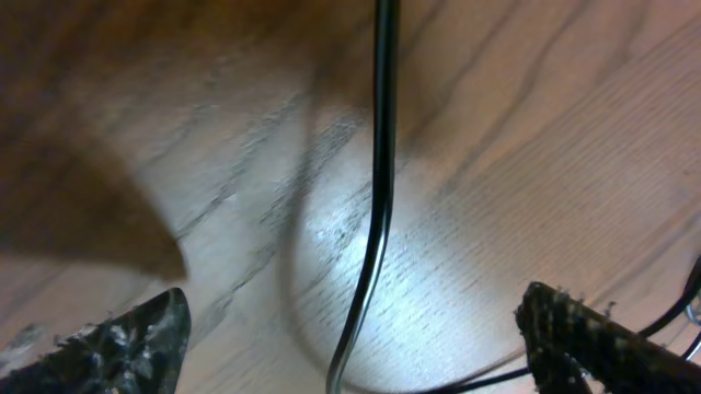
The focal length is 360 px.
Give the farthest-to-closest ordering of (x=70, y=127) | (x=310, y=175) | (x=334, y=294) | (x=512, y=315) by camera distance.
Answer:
(x=512, y=315) → (x=334, y=294) → (x=310, y=175) → (x=70, y=127)

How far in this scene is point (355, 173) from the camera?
0.106 meters

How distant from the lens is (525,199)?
0.139 meters

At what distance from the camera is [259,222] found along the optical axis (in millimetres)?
104

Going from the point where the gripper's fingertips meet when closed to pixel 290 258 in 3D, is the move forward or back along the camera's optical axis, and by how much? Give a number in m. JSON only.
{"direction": "forward", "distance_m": 0.019}

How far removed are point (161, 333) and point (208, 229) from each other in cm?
2.8

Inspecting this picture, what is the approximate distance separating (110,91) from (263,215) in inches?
1.87

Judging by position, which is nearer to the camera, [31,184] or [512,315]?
[31,184]

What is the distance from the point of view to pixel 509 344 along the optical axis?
0.197 meters

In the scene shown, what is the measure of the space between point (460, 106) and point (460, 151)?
15 mm

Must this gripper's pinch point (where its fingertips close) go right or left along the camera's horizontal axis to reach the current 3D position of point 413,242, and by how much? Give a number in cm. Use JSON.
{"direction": "right", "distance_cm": 2.4}

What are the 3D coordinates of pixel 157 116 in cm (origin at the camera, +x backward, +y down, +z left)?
(-8.1, -1.8, 4.3)

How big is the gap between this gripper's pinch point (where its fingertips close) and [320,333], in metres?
0.047

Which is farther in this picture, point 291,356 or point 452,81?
point 291,356

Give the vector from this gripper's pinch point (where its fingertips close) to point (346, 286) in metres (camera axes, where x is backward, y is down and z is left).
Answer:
(-0.034, -0.002, 0.000)

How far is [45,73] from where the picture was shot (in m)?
0.070

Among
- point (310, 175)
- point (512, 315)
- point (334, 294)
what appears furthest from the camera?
point (512, 315)

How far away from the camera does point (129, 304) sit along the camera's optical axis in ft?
0.336

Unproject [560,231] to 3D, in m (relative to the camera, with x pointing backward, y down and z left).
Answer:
(-0.159, 0.016, -0.096)

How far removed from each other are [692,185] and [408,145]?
0.174 metres

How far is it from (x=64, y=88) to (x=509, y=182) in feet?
0.438

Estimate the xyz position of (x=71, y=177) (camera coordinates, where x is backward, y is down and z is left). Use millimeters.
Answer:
(-81, -4, 63)

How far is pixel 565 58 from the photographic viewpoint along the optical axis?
11.2 centimetres

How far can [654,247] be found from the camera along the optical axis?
0.199m

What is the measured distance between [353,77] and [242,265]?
0.064 meters

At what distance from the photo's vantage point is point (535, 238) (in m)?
0.154

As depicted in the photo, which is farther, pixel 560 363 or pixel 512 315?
pixel 512 315
